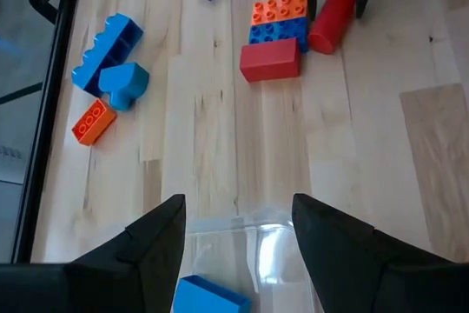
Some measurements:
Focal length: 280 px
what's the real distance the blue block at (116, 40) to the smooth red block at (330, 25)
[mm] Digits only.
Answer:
296
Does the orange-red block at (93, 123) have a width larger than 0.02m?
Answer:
yes
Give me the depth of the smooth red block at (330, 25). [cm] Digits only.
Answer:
28.1
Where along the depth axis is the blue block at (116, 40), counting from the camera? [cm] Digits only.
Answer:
41.4
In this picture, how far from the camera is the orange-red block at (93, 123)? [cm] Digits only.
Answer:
40.4
